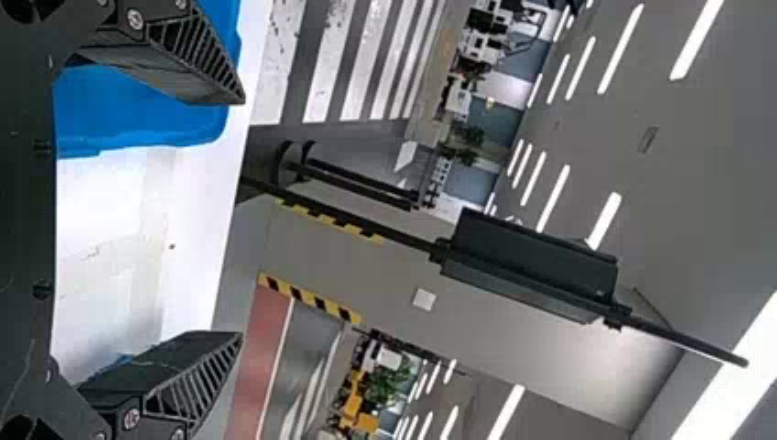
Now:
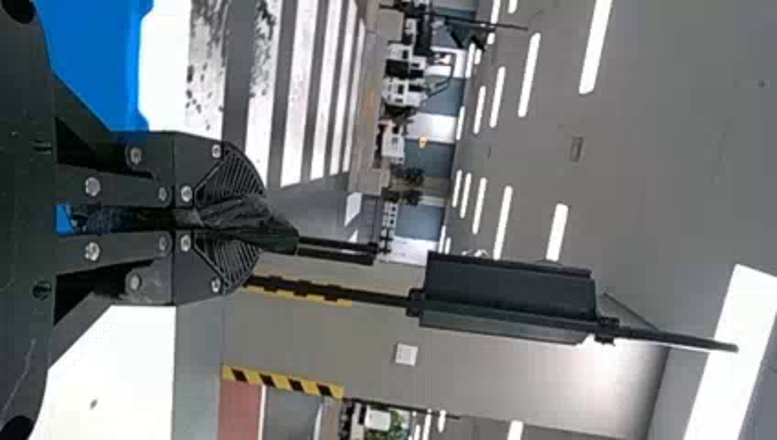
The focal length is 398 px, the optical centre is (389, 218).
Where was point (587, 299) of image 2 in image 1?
[607, 284]
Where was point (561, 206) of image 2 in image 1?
[615, 195]
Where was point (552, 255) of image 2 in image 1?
[592, 241]
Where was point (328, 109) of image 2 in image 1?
[400, 52]
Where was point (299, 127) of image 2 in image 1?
[368, 65]
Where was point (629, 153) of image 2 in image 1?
[703, 152]
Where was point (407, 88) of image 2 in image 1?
[486, 43]
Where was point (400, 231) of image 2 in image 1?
[448, 189]
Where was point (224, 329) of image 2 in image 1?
[267, 241]
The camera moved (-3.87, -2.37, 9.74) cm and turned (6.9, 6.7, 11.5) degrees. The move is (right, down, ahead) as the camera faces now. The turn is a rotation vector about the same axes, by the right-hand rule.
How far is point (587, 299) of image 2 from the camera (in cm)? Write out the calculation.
Match in image 1: (607, 284)
Lens distortion: small
Corrected for the turn = (607, 284) rotated by (-6.9, -6.7, -11.5) degrees = (567, 290)
Disparity in x = 567 - 587 = -20 px
Pixels from centre = 567 - 389 = 178 px
Depth = (focal length * move right - pixels from centre * move ahead) / disparity = (398 * (-3.87) - 178 * 9.74) / (-20) = (-1540.26 - 1733.72) / (-20) = -3273.98 / (-20) = 163.7 cm
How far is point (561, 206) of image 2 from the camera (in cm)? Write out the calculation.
Match in image 1: (615, 195)
Lens distortion: small
Corrected for the turn = (615, 195) rotated by (-6.9, -6.7, -11.5) degrees = (552, 205)
Disparity in x = 552 - 561 = -9 px, too small to triangulate
Depth: about 419.6 cm
